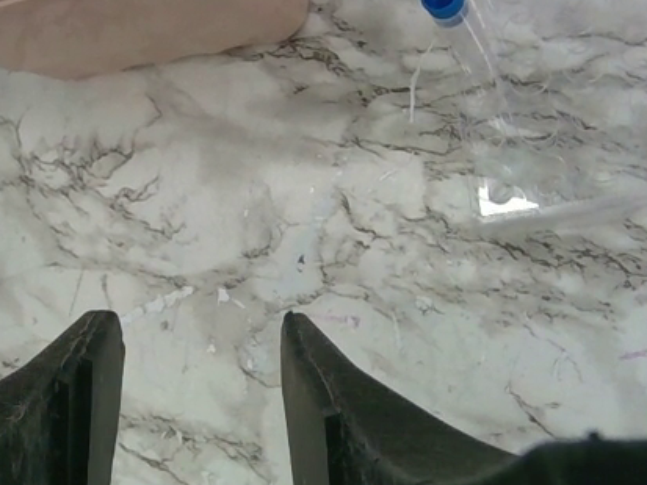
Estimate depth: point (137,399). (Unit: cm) About 35.6 cm from the camera.
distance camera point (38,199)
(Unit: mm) Its depth is about 396 mm.
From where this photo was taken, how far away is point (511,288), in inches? Approximately 11.7 in.
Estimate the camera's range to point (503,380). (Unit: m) 0.294 m or so.
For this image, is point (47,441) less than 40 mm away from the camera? No
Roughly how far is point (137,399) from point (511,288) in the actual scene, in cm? Straight line: 19.8 cm.
